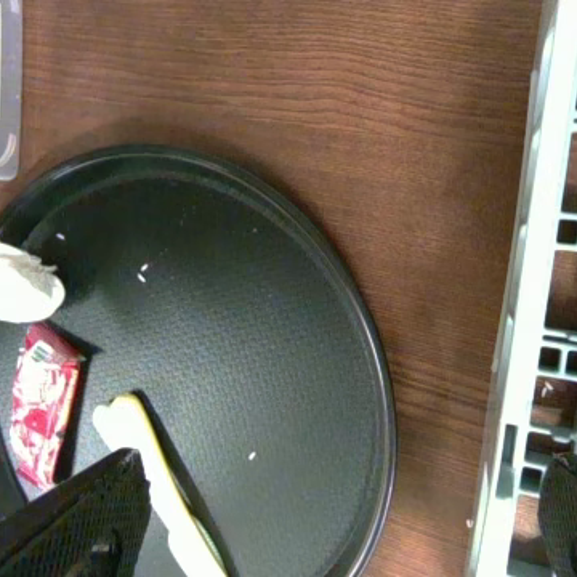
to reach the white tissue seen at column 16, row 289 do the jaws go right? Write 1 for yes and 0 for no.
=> 0
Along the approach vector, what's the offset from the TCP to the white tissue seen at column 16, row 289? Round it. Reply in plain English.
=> Only counting the approach direction, the white tissue seen at column 16, row 289 is forward of the fingertip plane by 25 centimetres.
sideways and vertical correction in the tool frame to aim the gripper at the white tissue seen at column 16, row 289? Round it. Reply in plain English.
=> To line the gripper up with the white tissue seen at column 16, row 289 in its own frame, it should move 23 centimetres left and 8 centimetres down.
